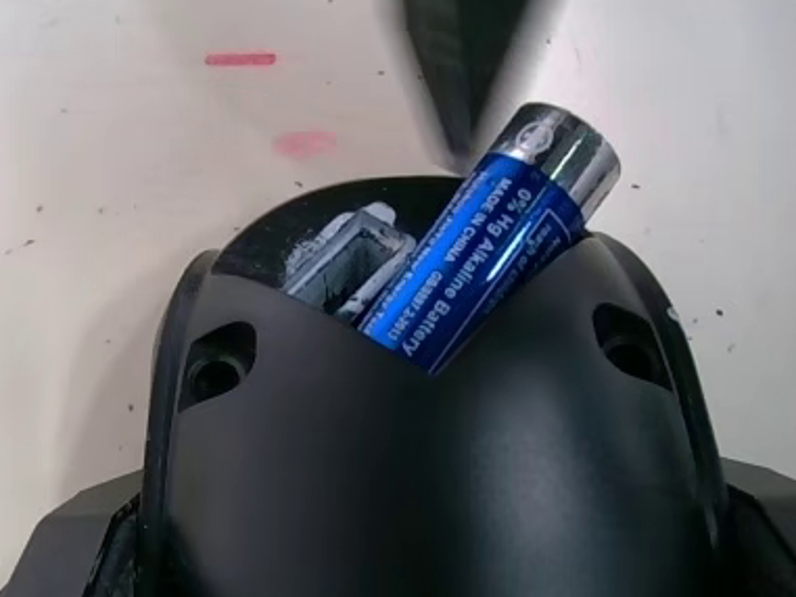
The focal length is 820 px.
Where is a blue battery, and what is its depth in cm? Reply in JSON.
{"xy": [548, 174], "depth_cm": 8.5}
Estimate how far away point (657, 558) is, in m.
0.076
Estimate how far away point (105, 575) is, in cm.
7.2
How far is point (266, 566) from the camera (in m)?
0.074
